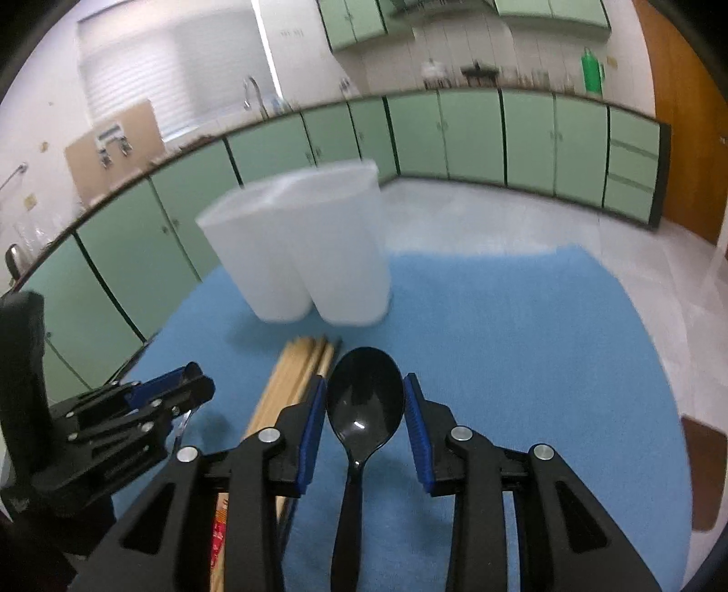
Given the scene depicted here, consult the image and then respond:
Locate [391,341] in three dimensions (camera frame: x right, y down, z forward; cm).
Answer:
(2.2, 2.6, 22.2)

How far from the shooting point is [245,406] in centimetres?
20.0

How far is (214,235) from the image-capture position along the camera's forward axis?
0.637ft

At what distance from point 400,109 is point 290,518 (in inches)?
94.53

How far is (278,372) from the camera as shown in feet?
0.702

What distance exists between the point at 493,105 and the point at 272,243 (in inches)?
76.85

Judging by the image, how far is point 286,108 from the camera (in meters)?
1.728

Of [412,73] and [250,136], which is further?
[412,73]

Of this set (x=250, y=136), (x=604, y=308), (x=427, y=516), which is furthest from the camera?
(x=250, y=136)

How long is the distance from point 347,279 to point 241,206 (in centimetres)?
12.9

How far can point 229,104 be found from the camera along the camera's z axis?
141.8 centimetres

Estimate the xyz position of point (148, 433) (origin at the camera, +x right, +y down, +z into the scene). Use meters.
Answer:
(-0.113, 0.065, 0.104)

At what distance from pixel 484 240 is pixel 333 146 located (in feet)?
3.724

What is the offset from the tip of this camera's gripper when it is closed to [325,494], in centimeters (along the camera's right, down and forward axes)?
(-2.4, 7.4, 1.0)

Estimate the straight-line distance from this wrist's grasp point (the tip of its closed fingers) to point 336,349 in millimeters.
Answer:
101

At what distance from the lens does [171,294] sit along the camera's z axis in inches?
46.21

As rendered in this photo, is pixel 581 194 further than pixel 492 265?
Yes

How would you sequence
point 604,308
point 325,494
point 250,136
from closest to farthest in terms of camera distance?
point 325,494, point 604,308, point 250,136

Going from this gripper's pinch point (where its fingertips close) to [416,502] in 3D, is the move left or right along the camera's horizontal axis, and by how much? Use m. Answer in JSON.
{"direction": "right", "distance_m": 0.028}

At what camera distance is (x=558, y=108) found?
1044 mm

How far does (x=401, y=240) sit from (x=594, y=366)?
1.300m

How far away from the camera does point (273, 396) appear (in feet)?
0.644

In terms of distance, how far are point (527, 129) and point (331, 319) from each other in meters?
1.914

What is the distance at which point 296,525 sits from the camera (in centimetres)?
12.5

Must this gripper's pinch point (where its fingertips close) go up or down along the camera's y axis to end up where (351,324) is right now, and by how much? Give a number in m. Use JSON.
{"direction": "up", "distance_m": 0.024}

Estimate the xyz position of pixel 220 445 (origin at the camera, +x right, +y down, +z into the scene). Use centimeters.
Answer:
(-10.8, 10.3, 17.4)

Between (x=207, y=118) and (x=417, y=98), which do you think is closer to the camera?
(x=207, y=118)
